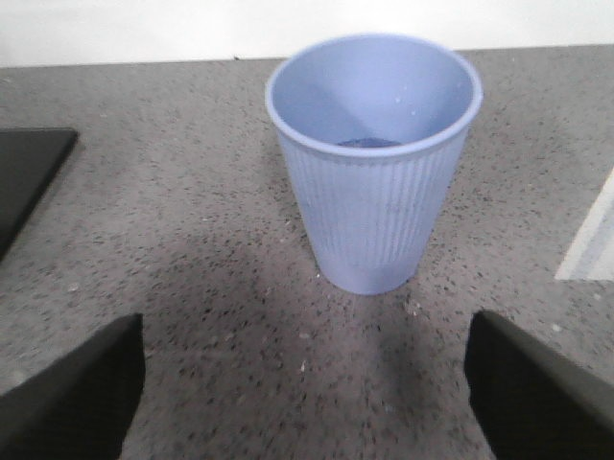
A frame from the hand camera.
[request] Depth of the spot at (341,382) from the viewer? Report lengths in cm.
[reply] About 21 centimetres
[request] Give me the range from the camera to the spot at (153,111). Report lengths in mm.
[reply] About 371 millimetres
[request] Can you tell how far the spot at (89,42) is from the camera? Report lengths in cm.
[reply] About 41 centimetres
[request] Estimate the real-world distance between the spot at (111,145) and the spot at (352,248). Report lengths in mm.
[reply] About 228 millimetres
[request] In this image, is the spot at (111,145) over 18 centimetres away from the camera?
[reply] Yes
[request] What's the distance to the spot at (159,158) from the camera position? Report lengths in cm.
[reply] About 33 centimetres
